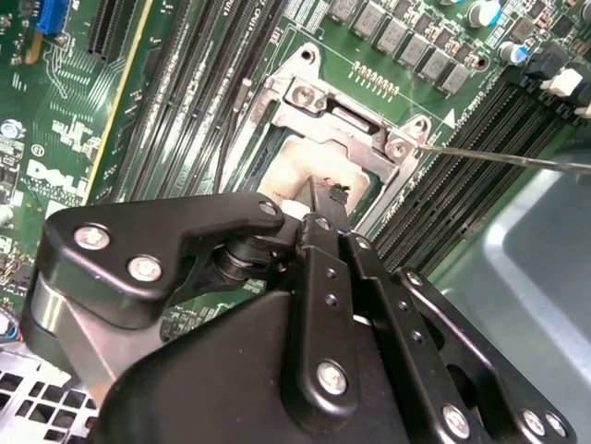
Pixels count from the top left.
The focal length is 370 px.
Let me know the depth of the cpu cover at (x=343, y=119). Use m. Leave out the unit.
0.149
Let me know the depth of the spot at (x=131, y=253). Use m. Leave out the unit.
0.071
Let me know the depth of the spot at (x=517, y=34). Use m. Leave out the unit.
0.138
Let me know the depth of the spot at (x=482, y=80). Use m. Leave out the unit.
0.149
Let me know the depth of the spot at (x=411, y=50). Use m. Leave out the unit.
0.136
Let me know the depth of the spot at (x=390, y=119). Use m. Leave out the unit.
0.156
